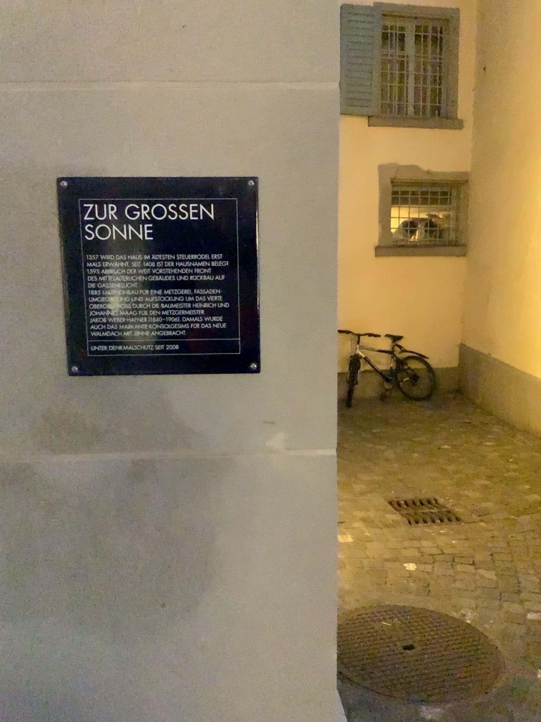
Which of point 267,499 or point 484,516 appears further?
point 484,516

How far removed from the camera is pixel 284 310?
0.87 m

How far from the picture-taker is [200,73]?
83 centimetres

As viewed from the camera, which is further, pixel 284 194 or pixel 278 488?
pixel 278 488

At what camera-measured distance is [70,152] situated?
838 mm

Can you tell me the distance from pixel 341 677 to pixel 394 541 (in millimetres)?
1379

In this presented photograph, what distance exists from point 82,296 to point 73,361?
10 cm

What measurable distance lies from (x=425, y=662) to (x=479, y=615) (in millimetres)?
496

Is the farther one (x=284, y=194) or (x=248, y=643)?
(x=248, y=643)

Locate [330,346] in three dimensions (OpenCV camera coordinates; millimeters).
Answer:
(89, -9, 884)

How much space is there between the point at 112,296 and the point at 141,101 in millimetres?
272

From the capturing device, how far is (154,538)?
35.9 inches

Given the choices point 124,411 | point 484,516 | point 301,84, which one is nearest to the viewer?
point 301,84

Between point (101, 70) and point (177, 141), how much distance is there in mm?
139

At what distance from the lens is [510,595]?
9.33 feet

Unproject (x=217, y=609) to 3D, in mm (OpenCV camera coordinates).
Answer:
(-81, 397, 930)

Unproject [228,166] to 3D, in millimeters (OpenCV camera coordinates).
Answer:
(-58, -263, 845)

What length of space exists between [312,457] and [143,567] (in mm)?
309

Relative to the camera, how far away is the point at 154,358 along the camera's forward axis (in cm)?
88

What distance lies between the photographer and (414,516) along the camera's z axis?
153 inches

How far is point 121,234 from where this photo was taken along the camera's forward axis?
0.85 meters

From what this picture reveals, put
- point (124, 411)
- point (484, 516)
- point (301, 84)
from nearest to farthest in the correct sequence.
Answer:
point (301, 84) < point (124, 411) < point (484, 516)

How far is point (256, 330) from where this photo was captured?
2.88 ft
